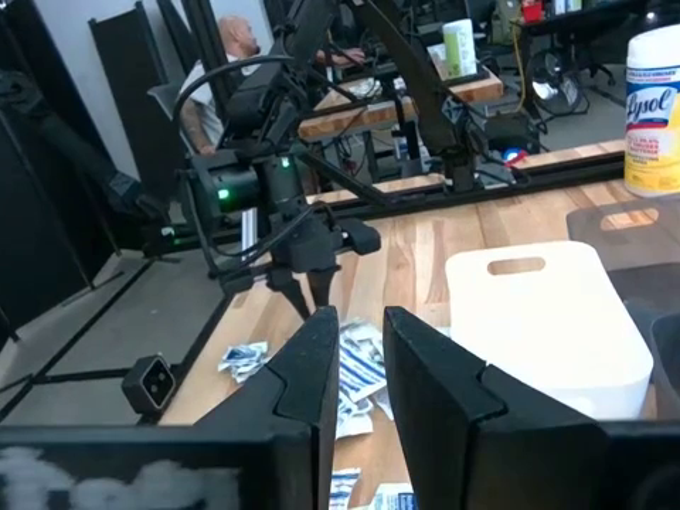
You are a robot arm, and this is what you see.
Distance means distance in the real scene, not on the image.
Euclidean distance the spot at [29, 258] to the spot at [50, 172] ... 0.55 meters
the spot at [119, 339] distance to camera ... 2.38 meters
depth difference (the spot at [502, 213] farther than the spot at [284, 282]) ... 0.24 meters
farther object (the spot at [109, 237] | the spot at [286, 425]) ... the spot at [109, 237]
